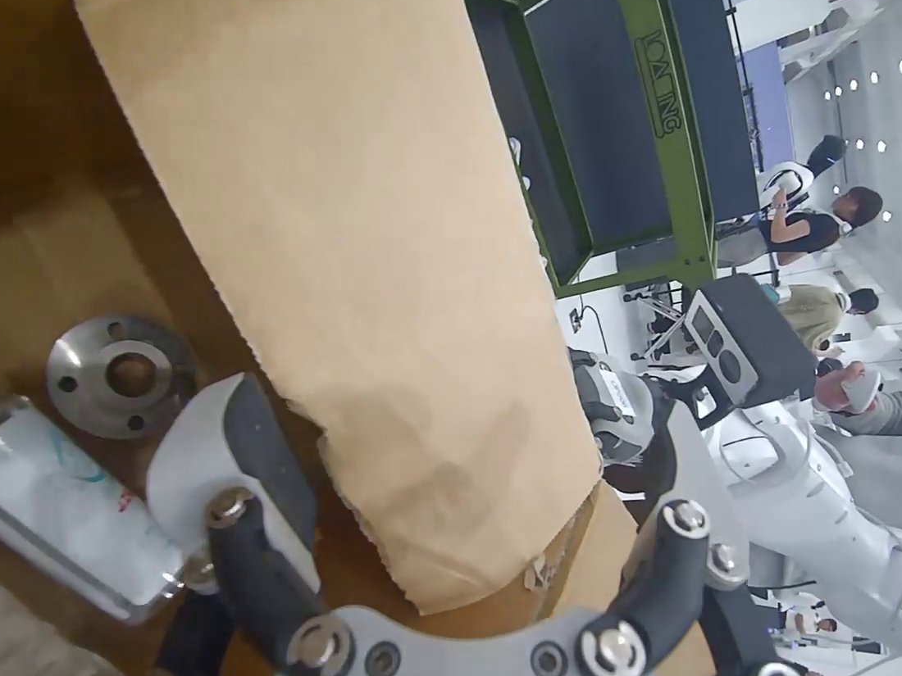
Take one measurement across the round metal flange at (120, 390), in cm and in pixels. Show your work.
Physical span ~ 5.5 cm
Edge pixels: (120, 316), (120, 438)
Span in pixels = 438 - 316 = 122 px
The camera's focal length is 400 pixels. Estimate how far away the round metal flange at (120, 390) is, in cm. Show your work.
Distance from the camera = focal length * physical span / span in pixels = 400 * 5.5 / 122 = 18.0 cm
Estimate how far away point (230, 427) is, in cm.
8.9
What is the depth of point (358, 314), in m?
0.129
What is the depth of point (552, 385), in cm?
18.4
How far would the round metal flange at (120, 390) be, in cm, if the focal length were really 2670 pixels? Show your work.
Distance from the camera = focal length * physical span / span in pixels = 2670 * 5.5 / 122 = 120.4 cm
